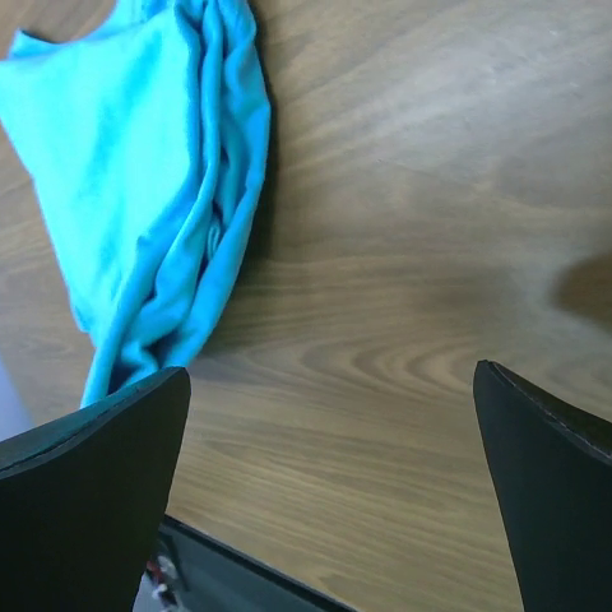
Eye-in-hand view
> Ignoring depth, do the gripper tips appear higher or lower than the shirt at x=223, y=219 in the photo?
lower
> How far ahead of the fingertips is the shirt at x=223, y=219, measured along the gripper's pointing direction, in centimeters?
about 7.9 centimeters
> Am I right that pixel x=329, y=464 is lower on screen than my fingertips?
yes
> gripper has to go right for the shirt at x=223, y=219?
no
